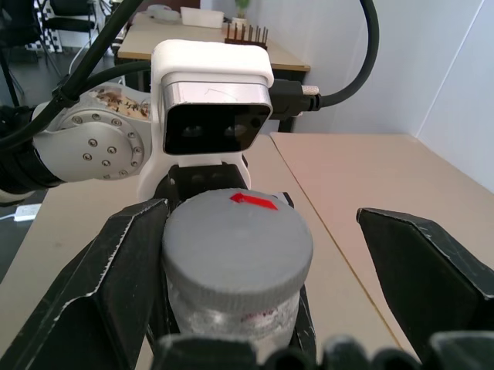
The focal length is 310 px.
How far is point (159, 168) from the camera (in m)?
0.161
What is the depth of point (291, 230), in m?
0.095
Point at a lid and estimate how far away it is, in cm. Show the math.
Pixel: (238, 247)
Endpoints: (164, 250), (312, 250)
Apparent size = 312 - 164 = 148 px
True size ≈ 4.3 cm
Depth = focal length * true size / apparent size = 310 * 4.3 / 148 = 9.0 cm
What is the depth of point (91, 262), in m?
0.062
